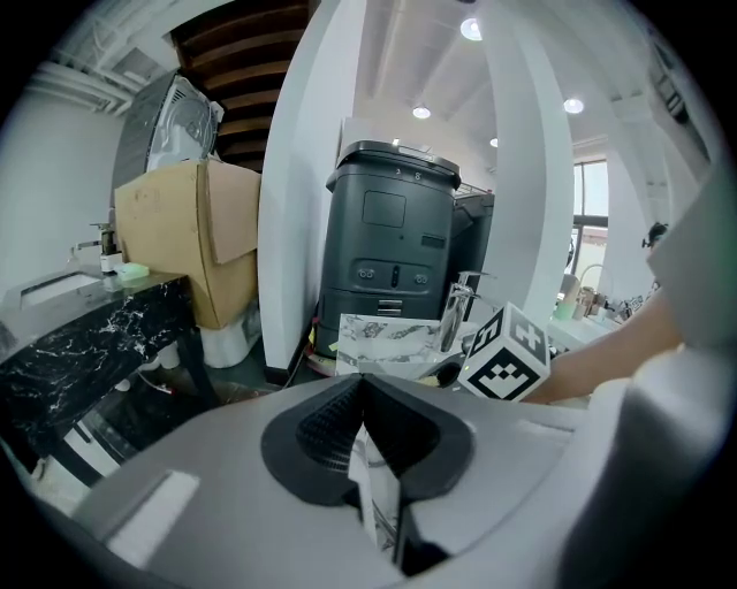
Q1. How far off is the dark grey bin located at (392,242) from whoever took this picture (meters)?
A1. 0.648m

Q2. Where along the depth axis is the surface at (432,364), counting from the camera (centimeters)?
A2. 31.4cm

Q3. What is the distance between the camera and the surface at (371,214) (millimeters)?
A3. 614mm

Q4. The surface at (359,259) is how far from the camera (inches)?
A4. 26.0in

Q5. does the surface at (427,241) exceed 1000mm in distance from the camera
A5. No

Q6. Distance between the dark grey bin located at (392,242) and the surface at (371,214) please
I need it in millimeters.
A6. 131mm

